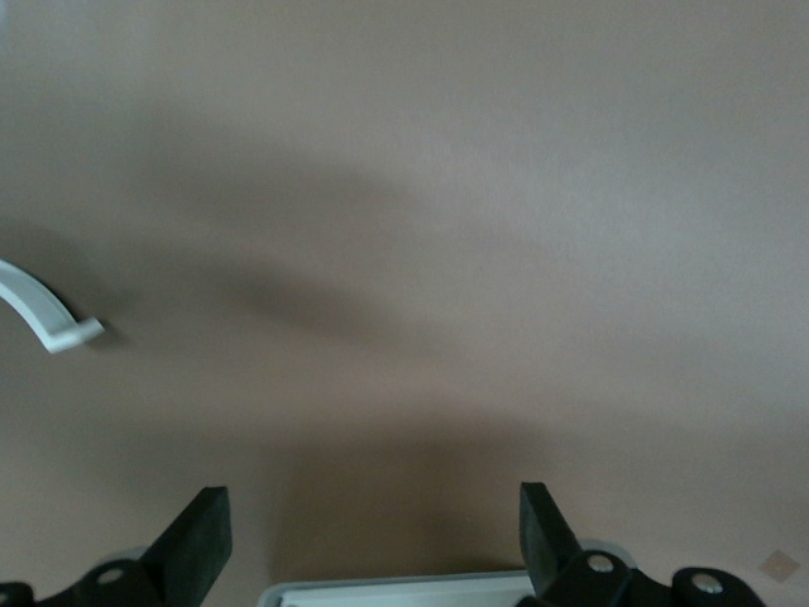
### Say whether the white curved strip located at (41, 309) is left of the gripper. Return a boolean.
true

### find the forward offset of the white curved strip located at (41, 309) from the fingertips along the tool axis
Give it in meters. Answer in a sentence.
The fingertips would come level with the white curved strip located at (41, 309) after a forward move of 0.152 m.

### Looking at this wrist-camera photo, should the end effector go up or down to be pointed right at the white curved strip located at (41, 309)? Answer in a sentence.
To line up on the white curved strip located at (41, 309), the camera view shows the gripper should go up.

